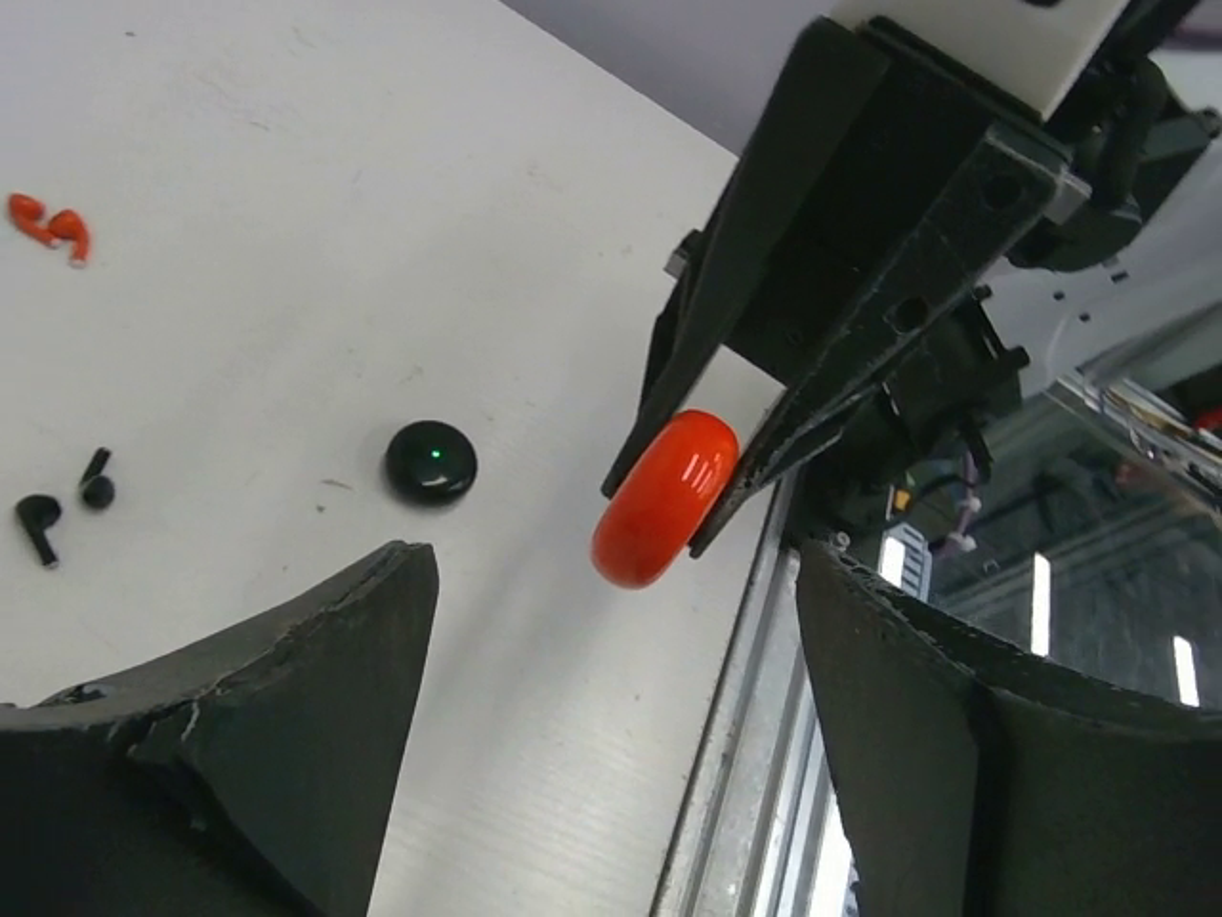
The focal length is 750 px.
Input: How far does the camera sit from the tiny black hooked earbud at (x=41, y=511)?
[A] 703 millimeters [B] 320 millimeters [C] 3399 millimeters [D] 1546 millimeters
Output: B
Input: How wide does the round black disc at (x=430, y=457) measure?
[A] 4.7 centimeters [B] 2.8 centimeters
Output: A
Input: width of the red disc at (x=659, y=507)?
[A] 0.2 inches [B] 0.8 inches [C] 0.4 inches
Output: B
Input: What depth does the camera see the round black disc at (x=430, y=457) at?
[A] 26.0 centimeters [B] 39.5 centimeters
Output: B
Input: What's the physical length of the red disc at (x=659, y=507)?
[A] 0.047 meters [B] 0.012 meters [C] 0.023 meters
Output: A
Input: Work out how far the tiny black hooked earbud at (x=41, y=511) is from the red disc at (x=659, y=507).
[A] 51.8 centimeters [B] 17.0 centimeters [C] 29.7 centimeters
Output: C
